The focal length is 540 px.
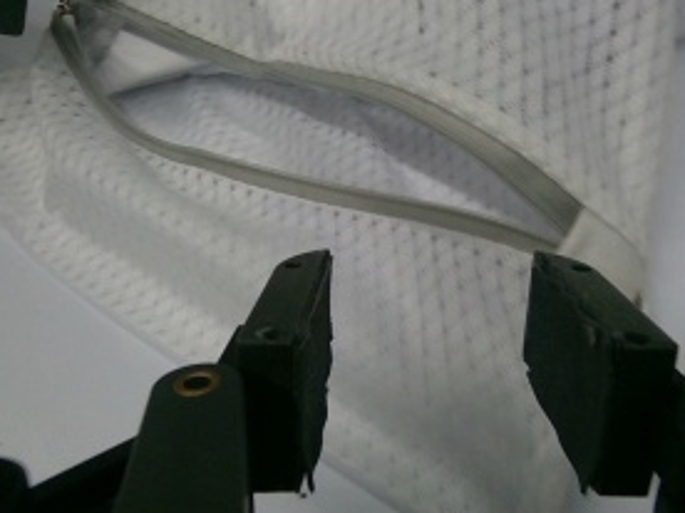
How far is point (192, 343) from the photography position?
16.6 centimetres

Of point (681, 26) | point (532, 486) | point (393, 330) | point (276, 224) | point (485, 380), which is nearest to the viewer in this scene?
point (532, 486)

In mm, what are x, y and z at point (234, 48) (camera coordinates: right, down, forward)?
(-41, -80, 209)

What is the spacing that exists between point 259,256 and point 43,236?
0.089m

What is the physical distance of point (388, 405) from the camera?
0.445 feet

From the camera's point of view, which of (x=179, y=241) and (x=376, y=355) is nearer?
(x=376, y=355)

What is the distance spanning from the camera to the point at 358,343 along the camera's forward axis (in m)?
0.151

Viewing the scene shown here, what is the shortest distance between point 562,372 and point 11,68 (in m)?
0.297

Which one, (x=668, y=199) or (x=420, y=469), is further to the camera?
(x=668, y=199)

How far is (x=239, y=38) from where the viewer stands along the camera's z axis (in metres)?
0.208

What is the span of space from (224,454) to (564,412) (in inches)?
1.96

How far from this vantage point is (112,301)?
18.1cm

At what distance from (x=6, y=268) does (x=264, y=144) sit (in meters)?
0.102

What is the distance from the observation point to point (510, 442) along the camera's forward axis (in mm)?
115

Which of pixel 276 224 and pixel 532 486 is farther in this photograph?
pixel 276 224

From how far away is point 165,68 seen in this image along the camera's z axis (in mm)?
229

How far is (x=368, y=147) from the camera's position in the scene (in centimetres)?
18.8

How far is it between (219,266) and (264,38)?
0.298 ft

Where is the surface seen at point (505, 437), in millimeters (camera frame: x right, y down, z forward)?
(36, 40, 116)

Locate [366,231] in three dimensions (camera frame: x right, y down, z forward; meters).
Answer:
(0.008, -0.008, 0.167)

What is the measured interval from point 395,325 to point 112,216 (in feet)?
0.354

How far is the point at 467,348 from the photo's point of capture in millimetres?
135

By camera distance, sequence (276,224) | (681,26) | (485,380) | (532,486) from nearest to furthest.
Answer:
(532,486) < (485,380) < (276,224) < (681,26)
